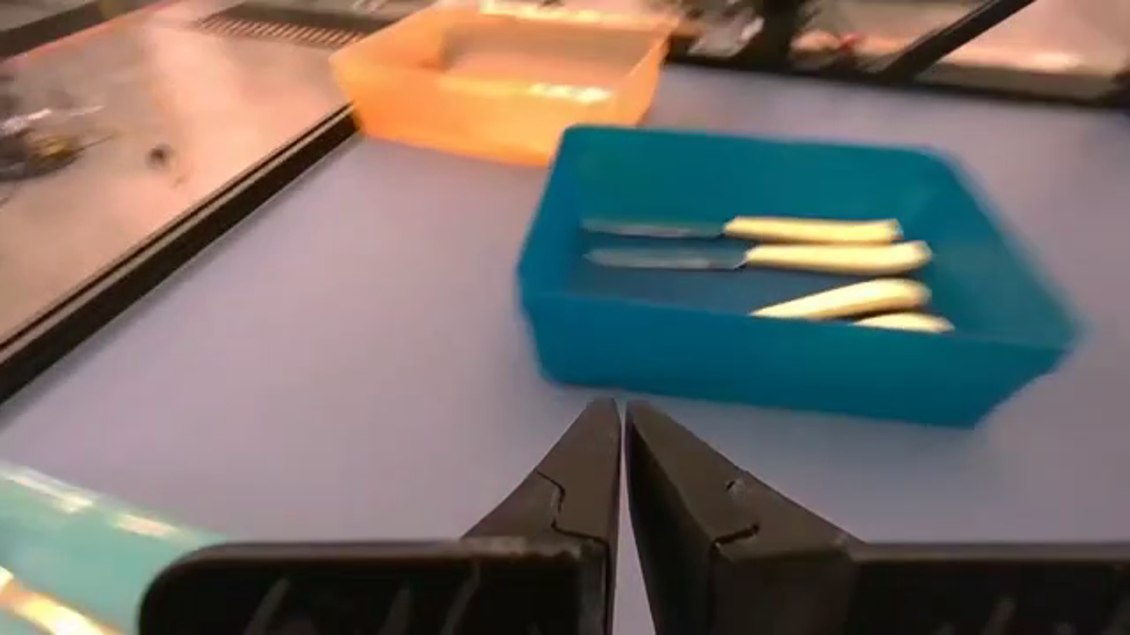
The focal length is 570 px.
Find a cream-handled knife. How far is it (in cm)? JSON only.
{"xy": [834, 258], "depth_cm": 36.6}
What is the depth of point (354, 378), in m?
0.309
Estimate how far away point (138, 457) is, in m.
0.271
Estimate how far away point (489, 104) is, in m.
0.461
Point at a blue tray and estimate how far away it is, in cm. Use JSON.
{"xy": [641, 328], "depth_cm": 26.6}
